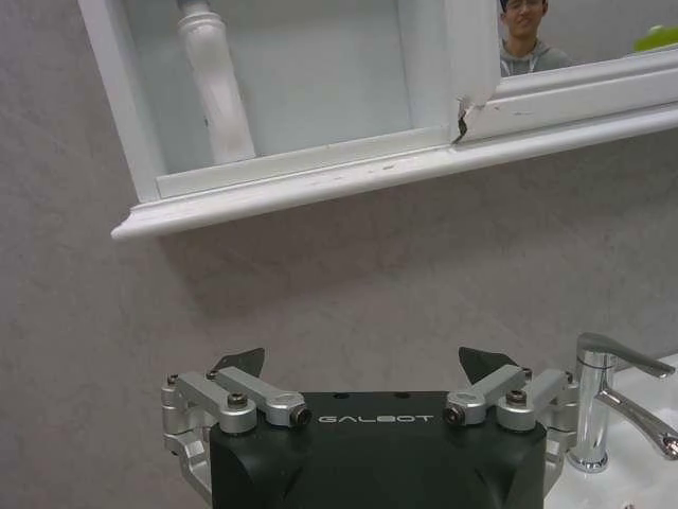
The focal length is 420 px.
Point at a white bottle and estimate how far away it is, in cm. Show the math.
Location: (201, 27)
Opposite edges: (196, 83), (234, 74)
Span in pixels = sqrt((234 - 196)^2 + (83 - 74)^2) = 39 px
True span ≈ 3.6 cm
Depth = focal length * true span / span in pixels = 420 * 3.6 / 39 = 38.8 cm
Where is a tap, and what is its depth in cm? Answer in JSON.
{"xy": [599, 350], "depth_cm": 49.8}
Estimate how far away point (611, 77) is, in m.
0.422
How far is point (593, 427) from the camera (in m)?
0.537
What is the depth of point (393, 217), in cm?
52.0
